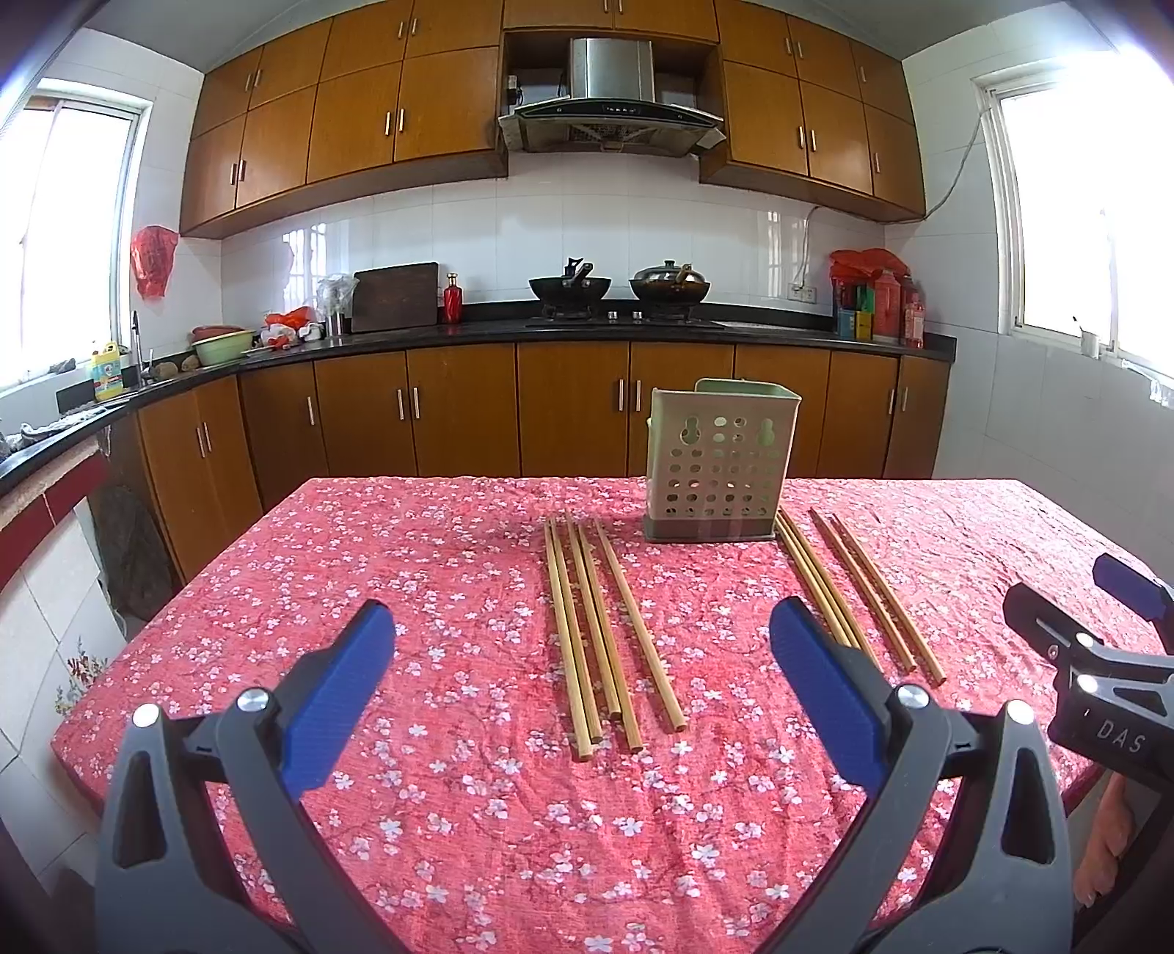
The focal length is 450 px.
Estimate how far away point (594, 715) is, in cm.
22.6
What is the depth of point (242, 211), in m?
1.310
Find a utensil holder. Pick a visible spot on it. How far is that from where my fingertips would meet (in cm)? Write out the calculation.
Where the fingertips would meet: at (584, 597), depth ≈ 13.1 cm
Utensil holder: at (720, 467), depth ≈ 38.9 cm
Forward = object depth - fingertip depth = 38.9 - 13.1 = 25.8 cm
Right of the fingertips ≈ 12.0 cm
Down from the fingertips ≈ -4.6 cm
Straight-line distance = √(forward² + right² + down²) = √(25.8² + 12.0² + (-4.6)²) = 28.8 cm
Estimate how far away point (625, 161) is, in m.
1.691
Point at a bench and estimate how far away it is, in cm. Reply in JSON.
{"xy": [367, 558], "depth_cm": 37.5}
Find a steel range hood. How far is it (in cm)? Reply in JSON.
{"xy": [609, 96], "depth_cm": 131.9}
